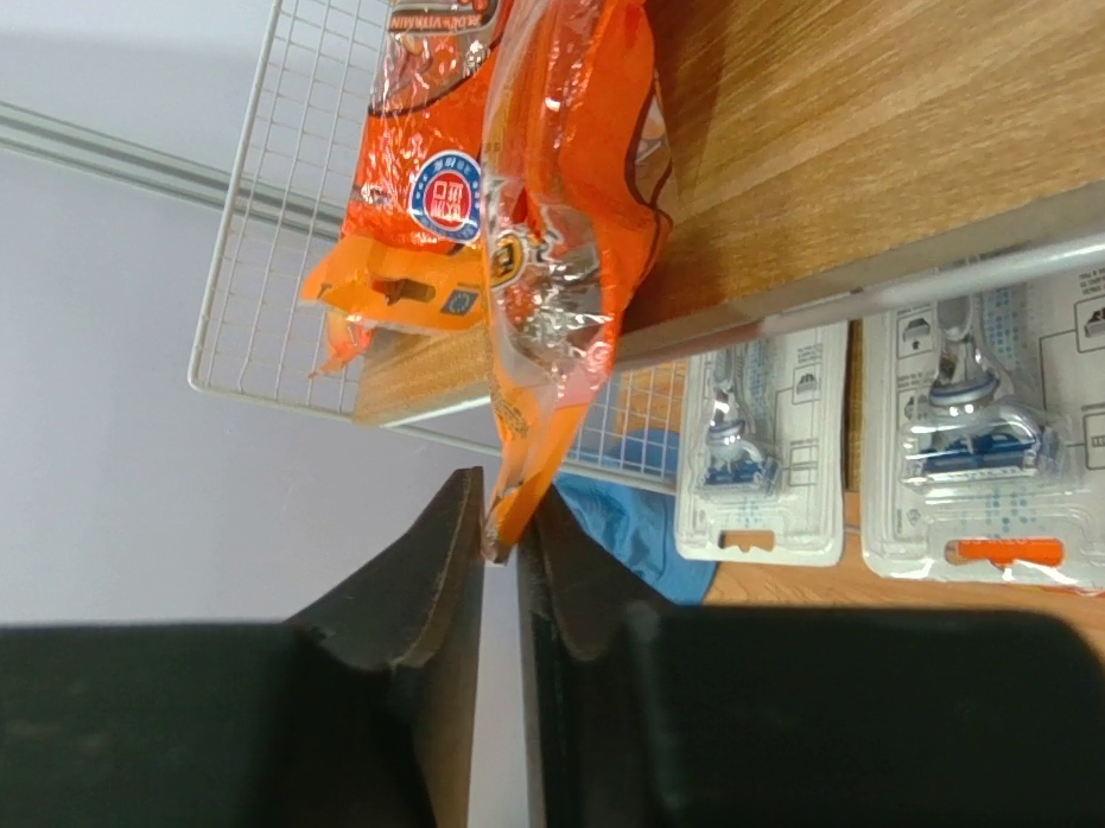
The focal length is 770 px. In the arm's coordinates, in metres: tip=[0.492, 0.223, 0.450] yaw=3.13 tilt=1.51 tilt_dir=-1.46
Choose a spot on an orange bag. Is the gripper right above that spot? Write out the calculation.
Orange bag: at (575, 135)
Where the gripper would land: (572, 502)
Offset right in the picture ≈ 0.057 m
Offset up in the picture ≈ 0.032 m
Picture right, in the arm's axes = (cos(yaw), sin(yaw)) = (cos(3.13), sin(3.13)) = (-1.000, 0.012)
Picture up, in the arm's axes = (-sin(yaw), cos(yaw)) = (-0.012, -1.000)
Move = offset right × picture right + offset up × picture up = 0.057 × (-1.000, 0.012) + 0.032 × (-0.012, -1.000) = (-0.057, -0.031) m
Target = tip + move = (0.492, 0.223) + (-0.057, -0.031) = (0.435, 0.192) m
Distance to move = √((-0.057)² + (-0.031)²) = 0.065 m
Lined up (within 0.02 m)? 0.065 ≥ 0.02, so no
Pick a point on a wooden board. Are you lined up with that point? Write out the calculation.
Wooden board: at (922, 118)
Where the gripper would land: (572, 502)
Offset right in the picture ≈ 0.090 m
Offset up in the picture ≈ 0.016 m
Picture right, in the arm's axes = (cos(yaw), sin(yaw)) = (cos(3.13), sin(3.13)) = (-1.000, 0.012)
Picture up, in the arm's axes = (-sin(yaw), cos(yaw)) = (-0.012, -1.000)
Move = offset right × picture right + offset up × picture up = 0.090 × (-1.000, 0.012) + 0.016 × (-0.012, -1.000) = (-0.090, -0.015) m
Target = tip + move = (0.492, 0.223) + (-0.090, -0.015) = (0.402, 0.208) m
Distance to move = √((-0.090)² + (-0.015)²) = 0.091 m
Lined up (within 0.02 m)? 0.091 ≥ 0.02, so no
